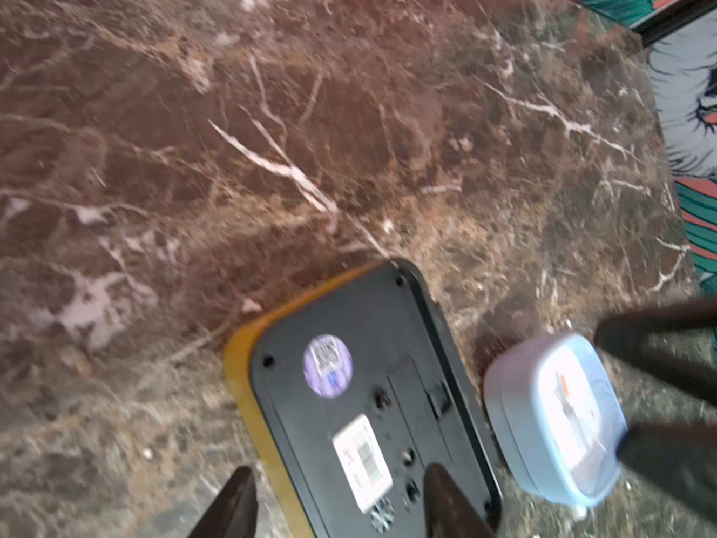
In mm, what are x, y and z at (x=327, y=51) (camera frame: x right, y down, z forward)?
(-20, -124, 225)

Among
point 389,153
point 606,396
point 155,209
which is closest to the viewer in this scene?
point 155,209

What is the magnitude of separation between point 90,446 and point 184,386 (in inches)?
1.46

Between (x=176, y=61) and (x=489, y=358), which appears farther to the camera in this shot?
(x=489, y=358)

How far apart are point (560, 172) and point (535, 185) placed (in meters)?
0.053

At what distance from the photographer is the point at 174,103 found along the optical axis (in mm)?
167

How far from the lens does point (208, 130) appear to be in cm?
17.4

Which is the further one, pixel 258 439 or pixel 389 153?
pixel 389 153

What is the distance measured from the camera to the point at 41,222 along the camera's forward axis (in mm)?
131

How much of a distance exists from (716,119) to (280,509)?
0.763 meters

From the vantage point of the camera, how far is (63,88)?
0.142 m

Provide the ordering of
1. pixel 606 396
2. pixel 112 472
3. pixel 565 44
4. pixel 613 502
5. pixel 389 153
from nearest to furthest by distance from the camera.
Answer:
1. pixel 112 472
2. pixel 389 153
3. pixel 606 396
4. pixel 613 502
5. pixel 565 44

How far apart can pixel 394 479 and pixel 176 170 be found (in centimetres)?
16.3

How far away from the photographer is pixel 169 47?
17.0 cm

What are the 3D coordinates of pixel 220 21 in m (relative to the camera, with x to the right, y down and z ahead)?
(-0.072, -0.119, 0.186)

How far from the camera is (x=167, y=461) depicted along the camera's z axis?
5.59 inches

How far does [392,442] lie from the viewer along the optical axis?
0.163m

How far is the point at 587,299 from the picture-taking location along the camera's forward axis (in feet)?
1.182

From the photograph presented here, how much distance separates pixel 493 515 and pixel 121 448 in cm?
18.1

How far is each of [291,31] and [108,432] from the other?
0.212 meters

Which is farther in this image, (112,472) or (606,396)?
(606,396)

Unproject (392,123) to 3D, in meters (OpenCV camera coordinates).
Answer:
(0.021, -0.091, 0.247)

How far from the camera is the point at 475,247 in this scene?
0.909 feet
